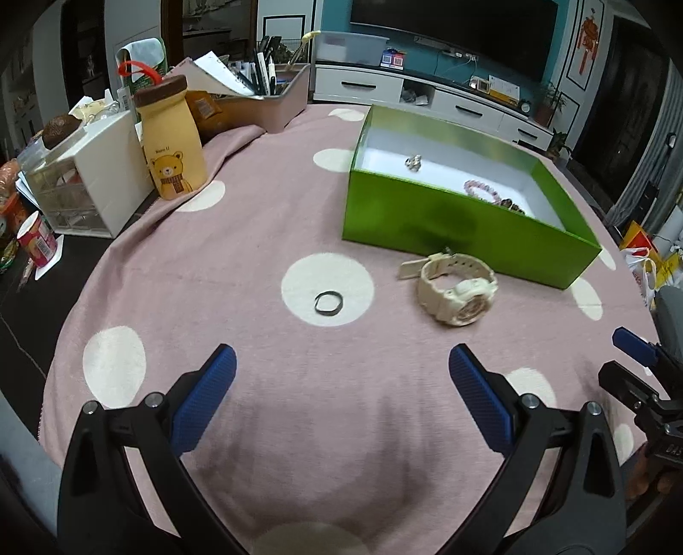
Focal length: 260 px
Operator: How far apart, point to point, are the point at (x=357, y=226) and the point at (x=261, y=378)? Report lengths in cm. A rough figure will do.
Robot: 14 cm
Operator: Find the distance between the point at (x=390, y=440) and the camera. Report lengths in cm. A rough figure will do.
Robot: 14 cm
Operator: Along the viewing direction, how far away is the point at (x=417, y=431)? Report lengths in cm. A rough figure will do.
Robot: 14 cm
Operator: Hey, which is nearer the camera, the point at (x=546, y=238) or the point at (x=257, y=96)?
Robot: the point at (x=546, y=238)
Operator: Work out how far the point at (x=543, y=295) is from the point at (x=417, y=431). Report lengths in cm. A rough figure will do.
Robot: 20 cm
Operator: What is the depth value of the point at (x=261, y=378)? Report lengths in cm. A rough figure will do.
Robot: 15 cm
